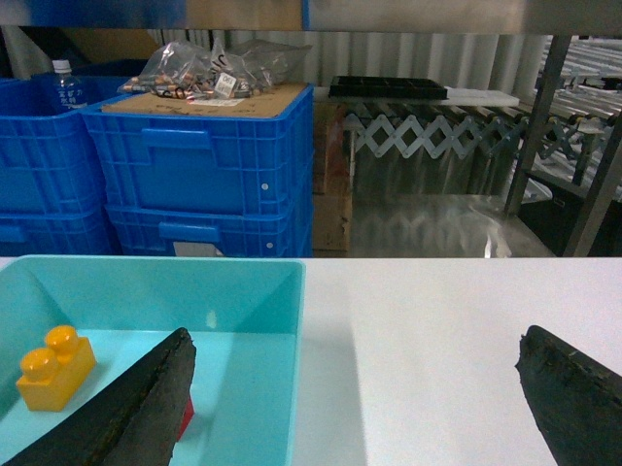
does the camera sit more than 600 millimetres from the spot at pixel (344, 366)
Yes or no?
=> no
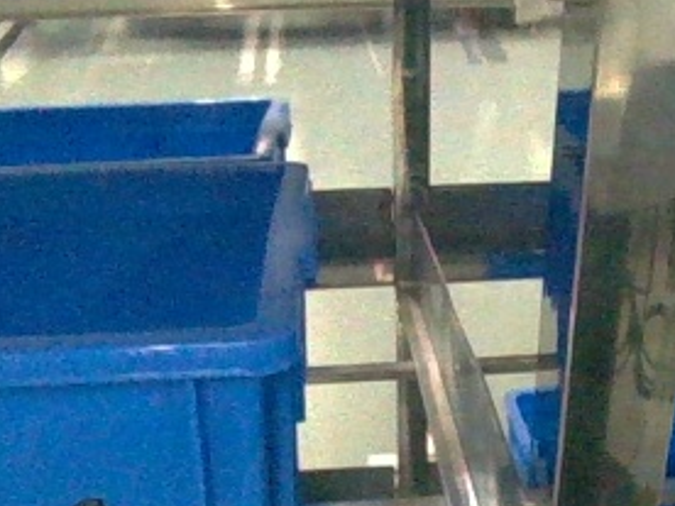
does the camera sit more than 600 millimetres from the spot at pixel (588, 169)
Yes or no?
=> no
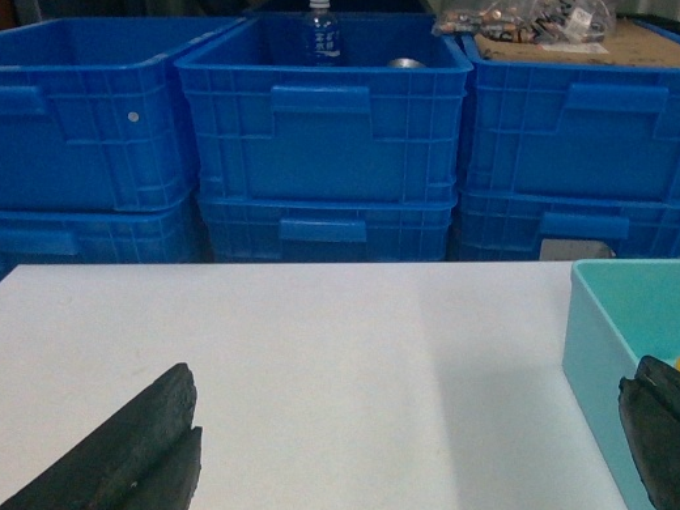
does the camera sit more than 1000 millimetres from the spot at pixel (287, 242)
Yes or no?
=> no
